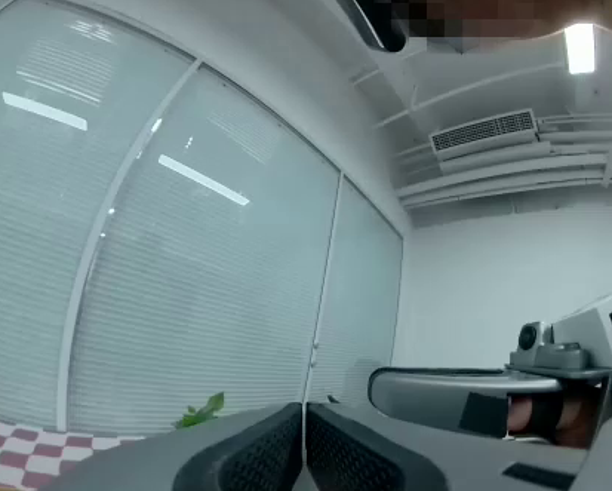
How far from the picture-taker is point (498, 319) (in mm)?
1466

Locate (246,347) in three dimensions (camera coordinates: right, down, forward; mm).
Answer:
(-265, 445, 892)

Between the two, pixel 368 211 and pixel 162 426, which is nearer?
pixel 162 426

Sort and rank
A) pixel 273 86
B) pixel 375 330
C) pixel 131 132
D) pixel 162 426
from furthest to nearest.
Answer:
pixel 375 330 > pixel 273 86 > pixel 131 132 > pixel 162 426

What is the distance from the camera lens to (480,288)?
1.68 metres

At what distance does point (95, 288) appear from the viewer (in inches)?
21.91

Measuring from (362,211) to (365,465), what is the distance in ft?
5.84

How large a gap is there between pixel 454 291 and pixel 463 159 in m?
1.32

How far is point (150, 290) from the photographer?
0.69m

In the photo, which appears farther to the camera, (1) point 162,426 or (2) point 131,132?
(2) point 131,132

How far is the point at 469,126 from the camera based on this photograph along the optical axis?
199.5cm

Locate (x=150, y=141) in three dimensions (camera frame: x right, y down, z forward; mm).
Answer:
(-604, -439, 774)

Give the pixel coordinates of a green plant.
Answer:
[203,410]

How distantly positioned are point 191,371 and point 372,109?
2.83 meters

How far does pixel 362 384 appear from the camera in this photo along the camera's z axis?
139.4 centimetres

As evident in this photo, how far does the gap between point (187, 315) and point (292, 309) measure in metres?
0.53

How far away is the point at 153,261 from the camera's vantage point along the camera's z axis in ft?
2.34

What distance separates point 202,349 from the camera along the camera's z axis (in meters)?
0.76
